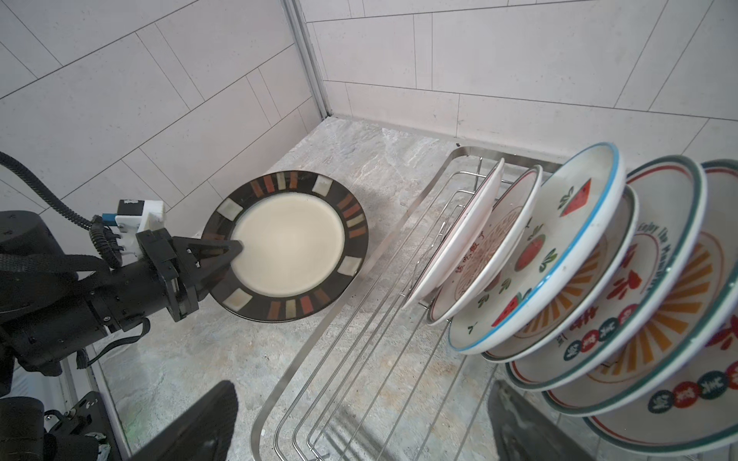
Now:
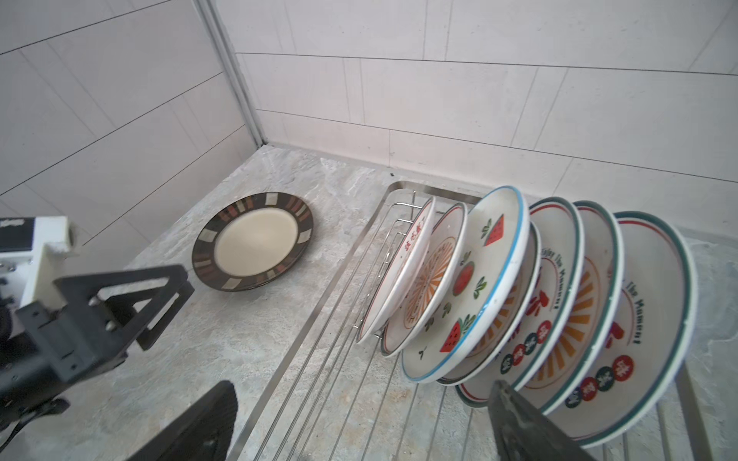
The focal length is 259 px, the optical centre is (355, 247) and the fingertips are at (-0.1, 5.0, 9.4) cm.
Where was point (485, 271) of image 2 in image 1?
[557, 243]
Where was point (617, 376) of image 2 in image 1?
[732, 383]
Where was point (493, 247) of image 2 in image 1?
[572, 217]
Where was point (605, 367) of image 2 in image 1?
[715, 371]
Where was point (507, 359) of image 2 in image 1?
[575, 345]
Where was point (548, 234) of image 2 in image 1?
[654, 204]
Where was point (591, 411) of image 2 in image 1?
[681, 419]
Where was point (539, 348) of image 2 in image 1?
[614, 335]
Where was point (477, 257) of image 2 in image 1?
[550, 229]
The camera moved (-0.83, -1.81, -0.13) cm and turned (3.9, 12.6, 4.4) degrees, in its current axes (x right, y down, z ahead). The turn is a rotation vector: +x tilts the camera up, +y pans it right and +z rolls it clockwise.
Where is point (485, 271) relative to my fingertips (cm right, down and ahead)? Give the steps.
Match in image 1: (557, 243)
Lens distortion: small
Without the rotation = (557, 243) rotated by (-3.9, -12.6, -4.4) degrees = (478, 249)
Parallax in y = 249 - 271 = -22 px
Pixels from centre = 249 - 247 = 2 px
Depth = (focal length * move down - pixels from centre * move ahead) / parallax = (259 * (-1.81) - 2 * (-0.13)) / (-22) = (-468.79 - (-0.26)) / (-22) = -468.53 / (-22) = 21.3 cm
Right of the camera ~ 10.7 cm
Down from the camera ~ 1.8 cm
From the fingertips = (right, down, depth) - fingertips = (10.7, 1.8, 21.3) - (-0.1, 5.0, 9.4) = (10.8, -3.2, 11.9) cm
Between the fingers? no
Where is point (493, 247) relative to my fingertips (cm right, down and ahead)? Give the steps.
Match in image 1: (572, 217)
Lens distortion: small
Without the rotation = (572, 217) rotated by (-3.9, -12.6, -4.4) degrees = (486, 225)
Parallax in y = 225 - 247 = -22 px
Pixels from centre = 225 - 247 = -22 px
Depth = (focal length * move down - pixels from centre * move ahead) / parallax = (259 * (-1.81) - (-22) * (-0.13)) / (-22) = (-468.79 - 2.86) / (-22) = -471.65 / (-22) = 21.4 cm
Right of the camera = (x - centre x) * depth / focal length = (493 - 355) * 21.4 / 259 = 11.4 cm
Down from the camera = (y - centre y) * depth / focal length = (247 - 247) * 21.4 / 259 = 0.0 cm
From the fingertips = (right, down, depth) - fingertips = (11.4, 0.0, 21.4) - (-0.1, 5.0, 9.4) = (11.5, -5.0, 12.0) cm
Between the fingers? no
